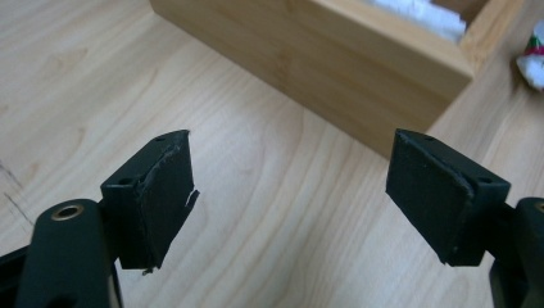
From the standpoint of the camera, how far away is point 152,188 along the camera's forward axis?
0.07 metres

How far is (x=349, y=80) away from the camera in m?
0.14

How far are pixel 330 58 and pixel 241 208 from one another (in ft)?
0.30

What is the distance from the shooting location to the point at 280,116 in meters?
0.18

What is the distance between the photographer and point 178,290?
13.5 centimetres

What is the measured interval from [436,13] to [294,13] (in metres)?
0.06

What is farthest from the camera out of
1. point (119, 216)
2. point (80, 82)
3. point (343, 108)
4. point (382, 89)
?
point (80, 82)

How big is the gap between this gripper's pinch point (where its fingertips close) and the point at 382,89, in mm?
58

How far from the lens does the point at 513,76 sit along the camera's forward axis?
0.20 m

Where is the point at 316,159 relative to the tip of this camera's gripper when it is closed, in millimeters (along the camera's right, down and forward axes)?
(17, 1, 57)

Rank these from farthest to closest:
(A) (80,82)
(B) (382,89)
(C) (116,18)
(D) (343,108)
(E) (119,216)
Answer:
(C) (116,18) > (A) (80,82) > (D) (343,108) > (B) (382,89) > (E) (119,216)

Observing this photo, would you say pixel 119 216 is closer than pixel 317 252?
Yes

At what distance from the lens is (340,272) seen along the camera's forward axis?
0.14 m

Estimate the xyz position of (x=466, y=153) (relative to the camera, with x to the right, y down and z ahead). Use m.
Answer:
(0.120, -0.001, 0.170)

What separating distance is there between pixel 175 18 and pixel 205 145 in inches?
4.66

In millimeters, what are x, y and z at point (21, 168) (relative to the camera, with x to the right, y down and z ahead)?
(-152, 9, 167)

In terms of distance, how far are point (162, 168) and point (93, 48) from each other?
0.661ft

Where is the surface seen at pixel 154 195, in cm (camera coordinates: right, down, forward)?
(-2.9, 1.0, 6.8)

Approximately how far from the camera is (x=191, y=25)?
0.21 m

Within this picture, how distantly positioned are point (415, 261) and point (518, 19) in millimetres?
229

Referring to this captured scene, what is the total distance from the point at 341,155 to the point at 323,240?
0.05 metres

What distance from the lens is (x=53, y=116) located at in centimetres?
18.5

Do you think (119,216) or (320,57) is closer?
(119,216)

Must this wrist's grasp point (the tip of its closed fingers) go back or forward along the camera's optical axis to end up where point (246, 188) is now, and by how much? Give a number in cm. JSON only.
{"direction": "forward", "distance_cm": 4.9}

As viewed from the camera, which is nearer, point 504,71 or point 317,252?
point 317,252

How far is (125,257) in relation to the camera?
0.07 metres

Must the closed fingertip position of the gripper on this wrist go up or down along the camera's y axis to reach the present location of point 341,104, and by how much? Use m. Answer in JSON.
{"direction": "up", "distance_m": 0.031}
